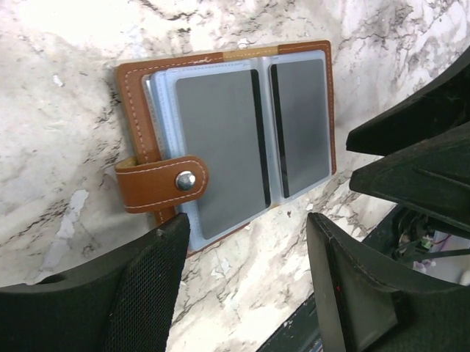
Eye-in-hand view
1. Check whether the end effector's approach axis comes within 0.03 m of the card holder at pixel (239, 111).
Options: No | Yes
Yes
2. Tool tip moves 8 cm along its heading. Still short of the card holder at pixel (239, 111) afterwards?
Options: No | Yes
No
